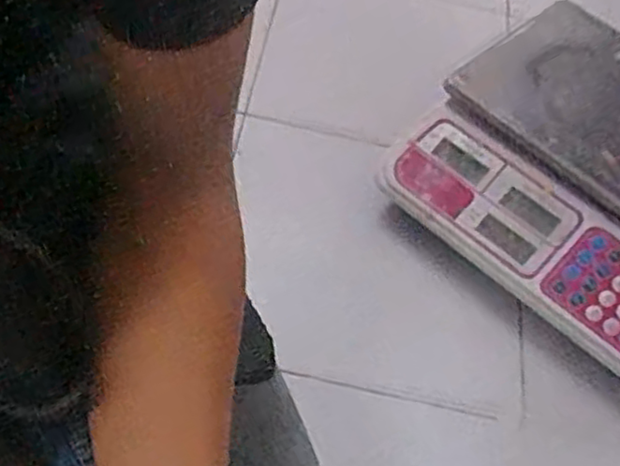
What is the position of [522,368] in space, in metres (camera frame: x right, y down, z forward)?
(0.190, 0.124, 0.627)

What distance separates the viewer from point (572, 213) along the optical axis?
2.095 ft

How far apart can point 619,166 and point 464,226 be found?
14.7cm

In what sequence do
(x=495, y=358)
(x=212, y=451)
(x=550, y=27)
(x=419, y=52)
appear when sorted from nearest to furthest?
(x=212, y=451) < (x=495, y=358) < (x=550, y=27) < (x=419, y=52)

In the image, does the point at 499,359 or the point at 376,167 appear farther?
the point at 376,167

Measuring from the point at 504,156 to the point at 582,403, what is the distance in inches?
9.13

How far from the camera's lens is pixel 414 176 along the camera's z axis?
0.673 meters

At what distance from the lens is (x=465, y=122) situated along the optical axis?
680 millimetres

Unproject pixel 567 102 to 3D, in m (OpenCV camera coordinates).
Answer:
(0.244, -0.120, 0.701)

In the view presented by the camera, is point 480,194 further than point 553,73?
No

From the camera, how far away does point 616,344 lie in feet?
1.977

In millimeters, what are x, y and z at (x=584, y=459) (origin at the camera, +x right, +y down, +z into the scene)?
(231, 192, 581)

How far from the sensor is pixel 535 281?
63.0 cm

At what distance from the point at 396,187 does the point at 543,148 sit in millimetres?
135

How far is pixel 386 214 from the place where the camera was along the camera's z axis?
68.0cm

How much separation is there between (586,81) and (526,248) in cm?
19.6

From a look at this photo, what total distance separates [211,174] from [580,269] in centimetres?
41.8

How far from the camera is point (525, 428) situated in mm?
605

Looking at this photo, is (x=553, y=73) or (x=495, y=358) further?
(x=553, y=73)

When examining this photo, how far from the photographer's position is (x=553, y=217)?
640mm

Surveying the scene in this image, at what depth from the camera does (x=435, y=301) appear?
646 mm

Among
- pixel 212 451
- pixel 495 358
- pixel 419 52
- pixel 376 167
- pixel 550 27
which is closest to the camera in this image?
pixel 212 451

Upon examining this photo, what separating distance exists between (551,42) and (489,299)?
302mm
